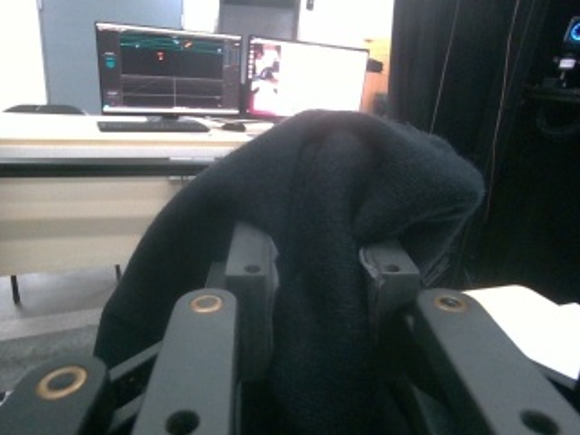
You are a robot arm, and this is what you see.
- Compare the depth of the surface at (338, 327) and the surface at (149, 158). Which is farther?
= surface at (149, 158)
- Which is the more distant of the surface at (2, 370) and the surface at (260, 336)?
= surface at (2, 370)
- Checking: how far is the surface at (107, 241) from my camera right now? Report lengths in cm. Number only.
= 142.9
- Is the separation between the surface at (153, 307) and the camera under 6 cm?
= No.
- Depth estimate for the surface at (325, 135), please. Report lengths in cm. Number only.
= 10.8
